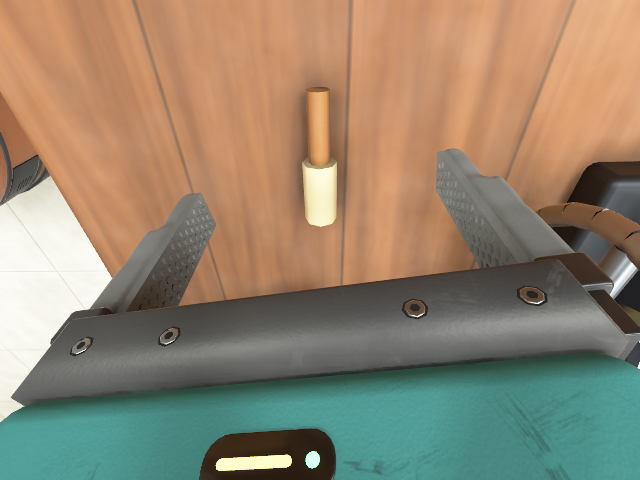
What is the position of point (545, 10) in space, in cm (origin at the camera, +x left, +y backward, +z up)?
(-13.5, -18.7, 13.7)

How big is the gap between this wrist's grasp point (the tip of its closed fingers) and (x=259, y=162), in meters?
0.115

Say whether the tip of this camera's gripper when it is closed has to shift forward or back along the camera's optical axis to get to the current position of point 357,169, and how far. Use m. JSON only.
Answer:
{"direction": "forward", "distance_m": 0.101}

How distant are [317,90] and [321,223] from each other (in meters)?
0.098

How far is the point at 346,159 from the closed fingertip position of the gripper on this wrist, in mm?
106

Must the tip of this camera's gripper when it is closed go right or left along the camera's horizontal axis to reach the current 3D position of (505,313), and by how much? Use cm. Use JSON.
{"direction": "right", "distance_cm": 3.4}

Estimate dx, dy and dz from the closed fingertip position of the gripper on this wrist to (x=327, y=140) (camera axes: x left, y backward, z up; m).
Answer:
(-0.006, -0.068, 0.046)

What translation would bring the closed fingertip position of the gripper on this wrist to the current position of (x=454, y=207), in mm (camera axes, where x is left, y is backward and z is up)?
(-55, 26, -11)

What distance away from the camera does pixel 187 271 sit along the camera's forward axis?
130 millimetres

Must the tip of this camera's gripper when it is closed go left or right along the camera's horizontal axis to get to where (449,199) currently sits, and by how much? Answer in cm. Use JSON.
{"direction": "right", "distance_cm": 5.4}

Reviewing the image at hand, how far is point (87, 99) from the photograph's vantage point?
8.69 inches

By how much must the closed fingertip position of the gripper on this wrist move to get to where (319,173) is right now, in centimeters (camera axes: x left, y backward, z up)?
(-0.1, -7.5, 2.4)

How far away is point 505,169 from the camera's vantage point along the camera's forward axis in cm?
25.0

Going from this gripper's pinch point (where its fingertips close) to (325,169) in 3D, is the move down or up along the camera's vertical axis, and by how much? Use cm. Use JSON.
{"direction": "up", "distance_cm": 2.7}

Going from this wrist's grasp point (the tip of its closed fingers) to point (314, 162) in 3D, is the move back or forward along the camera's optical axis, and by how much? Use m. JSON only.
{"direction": "forward", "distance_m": 0.077}

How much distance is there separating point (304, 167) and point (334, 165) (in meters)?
0.022

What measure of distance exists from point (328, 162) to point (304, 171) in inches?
0.76

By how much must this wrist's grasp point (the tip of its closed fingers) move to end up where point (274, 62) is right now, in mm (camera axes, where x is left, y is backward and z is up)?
(29, -55, 93)

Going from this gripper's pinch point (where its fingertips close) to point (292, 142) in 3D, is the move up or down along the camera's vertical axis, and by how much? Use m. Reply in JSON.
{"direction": "up", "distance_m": 0.051}

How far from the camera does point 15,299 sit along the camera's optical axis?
5.025ft
